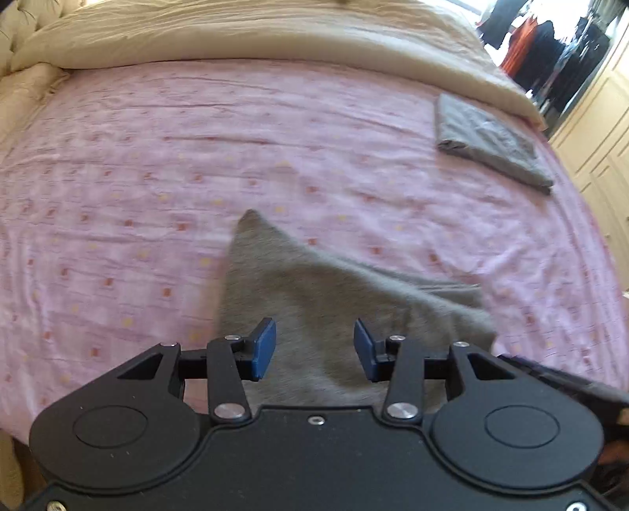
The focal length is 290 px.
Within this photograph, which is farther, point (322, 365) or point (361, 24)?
point (361, 24)

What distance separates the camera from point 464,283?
0.36 meters

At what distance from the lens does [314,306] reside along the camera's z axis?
282mm

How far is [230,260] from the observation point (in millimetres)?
300

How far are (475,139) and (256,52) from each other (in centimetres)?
55.2

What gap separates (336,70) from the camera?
61.1cm

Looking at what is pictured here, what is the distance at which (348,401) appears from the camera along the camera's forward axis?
249mm

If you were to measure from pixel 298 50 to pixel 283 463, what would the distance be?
77.9 centimetres

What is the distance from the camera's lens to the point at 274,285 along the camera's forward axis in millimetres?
287

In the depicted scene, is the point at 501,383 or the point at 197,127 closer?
the point at 501,383

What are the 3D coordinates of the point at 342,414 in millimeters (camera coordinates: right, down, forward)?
(6, 36, 61)

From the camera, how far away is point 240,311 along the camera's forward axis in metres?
0.28

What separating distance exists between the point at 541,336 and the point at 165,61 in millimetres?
994

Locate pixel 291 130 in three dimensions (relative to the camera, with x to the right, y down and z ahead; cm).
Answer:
(-4.4, -21.5, 45.7)

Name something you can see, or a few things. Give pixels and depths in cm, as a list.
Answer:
- beige duvet [235,35]: 55.2 cm
- pink patterned bedsheet [157,165]: 37.8 cm
- grey pants [314,283]: 28.7 cm

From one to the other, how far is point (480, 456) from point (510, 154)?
67.6cm

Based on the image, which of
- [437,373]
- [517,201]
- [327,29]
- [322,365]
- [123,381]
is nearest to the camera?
[123,381]

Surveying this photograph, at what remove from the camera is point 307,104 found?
0.51m
